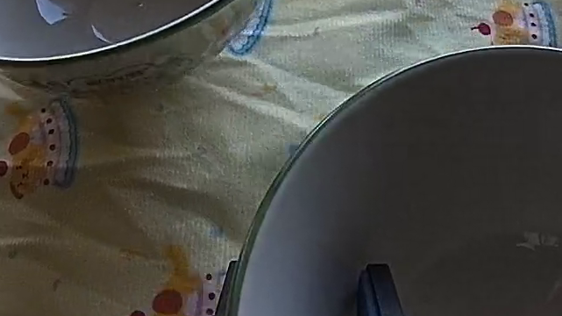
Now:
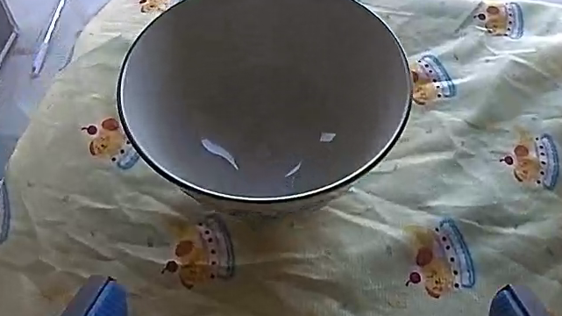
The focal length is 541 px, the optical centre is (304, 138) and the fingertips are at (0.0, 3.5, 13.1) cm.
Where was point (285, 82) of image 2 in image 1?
out of view
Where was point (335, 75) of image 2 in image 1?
out of view
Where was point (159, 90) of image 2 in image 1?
out of view
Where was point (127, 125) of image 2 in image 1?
out of view
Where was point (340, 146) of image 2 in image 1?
out of view
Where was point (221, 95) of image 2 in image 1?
out of view
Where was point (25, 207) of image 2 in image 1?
out of view
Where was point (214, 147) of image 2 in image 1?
[49, 3]
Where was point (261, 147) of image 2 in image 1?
out of view
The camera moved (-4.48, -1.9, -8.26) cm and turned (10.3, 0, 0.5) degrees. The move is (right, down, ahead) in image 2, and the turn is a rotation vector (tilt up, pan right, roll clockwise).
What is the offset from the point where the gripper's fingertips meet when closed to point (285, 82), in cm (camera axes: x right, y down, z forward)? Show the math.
In image 1: out of view, so can't triangulate
Estimated depth ≈ 27.4 cm
Right of the camera = (x - centre x) * depth / focal length = (285 - 304) * 27.4 / 541 = -1.0 cm
Down from the camera = (y - centre y) * depth / focal length = (82 - 138) * 27.4 / 541 = -2.8 cm
Offset = (right, down, depth) - fingertips = (-1.0, -2.8, 27.4) - (0.0, 3.5, 13.1) = (-1.0, -6.3, 14.3) cm
Between the fingers? no
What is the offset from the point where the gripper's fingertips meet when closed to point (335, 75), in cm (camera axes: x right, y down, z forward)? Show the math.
In image 1: out of view, so can't triangulate
Estimated depth ≈ 26.7 cm
Right of the camera = (x - centre x) * depth / focal length = (335 - 304) * 26.7 / 541 = 1.5 cm
Down from the camera = (y - centre y) * depth / focal length = (75 - 138) * 26.7 / 541 = -3.1 cm
Offset = (right, down, depth) - fingertips = (1.5, -3.1, 26.7) - (0.0, 3.5, 13.1) = (1.5, -6.6, 13.6) cm
Between the fingers? no
